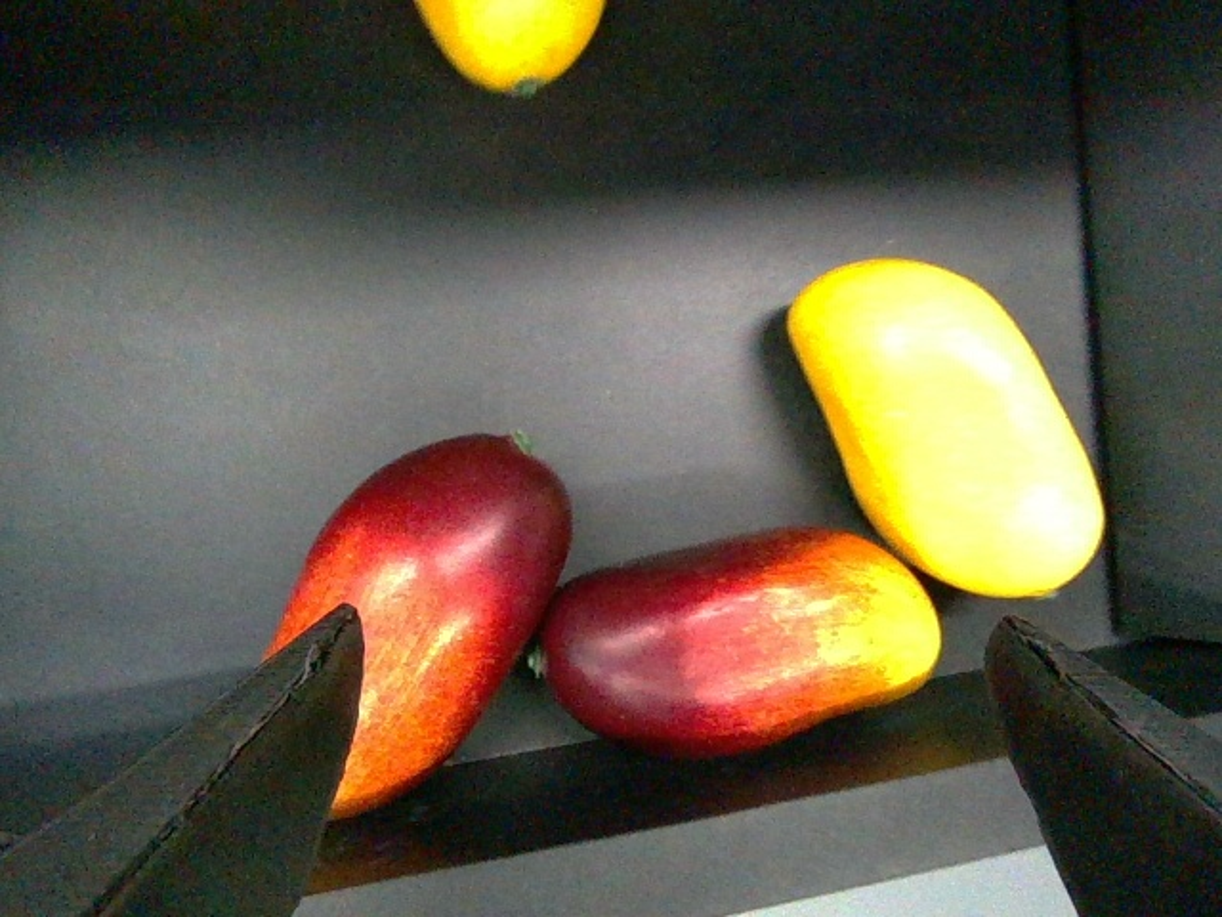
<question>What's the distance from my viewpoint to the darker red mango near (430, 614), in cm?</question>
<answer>Approximately 19.0 centimetres.</answer>
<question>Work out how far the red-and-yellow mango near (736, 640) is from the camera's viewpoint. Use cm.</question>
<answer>Looks like 20.6 centimetres.</answer>
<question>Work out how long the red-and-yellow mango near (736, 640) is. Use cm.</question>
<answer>That's around 11.3 centimetres.</answer>
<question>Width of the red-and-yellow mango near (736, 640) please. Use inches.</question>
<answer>Something like 2.3 inches.</answer>
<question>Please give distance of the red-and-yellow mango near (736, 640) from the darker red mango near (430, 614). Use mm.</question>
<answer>About 81 millimetres.</answer>
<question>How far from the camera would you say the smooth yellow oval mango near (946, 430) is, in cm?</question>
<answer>22.0 centimetres, roughly.</answer>
